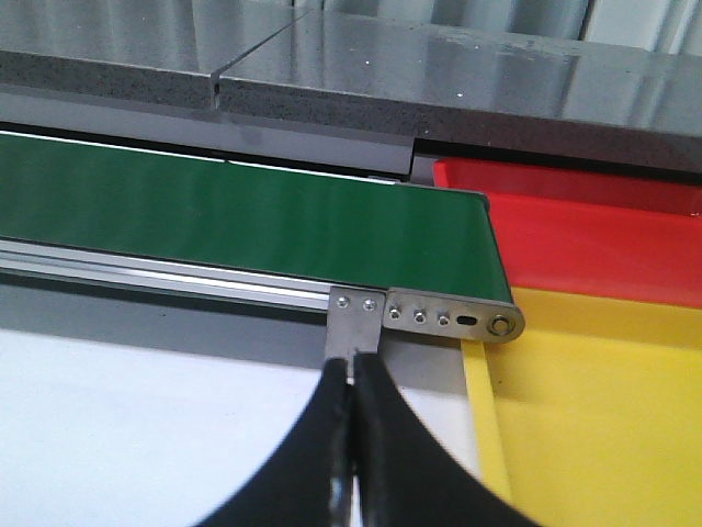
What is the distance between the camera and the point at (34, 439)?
Approximately 29 cm.
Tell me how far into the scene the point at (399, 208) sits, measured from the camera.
Approximately 41 cm.
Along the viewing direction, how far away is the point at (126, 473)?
Approximately 28 cm.
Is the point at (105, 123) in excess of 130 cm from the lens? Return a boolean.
False
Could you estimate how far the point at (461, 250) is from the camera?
Approximately 36 cm.
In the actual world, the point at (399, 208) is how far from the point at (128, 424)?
Approximately 23 cm.
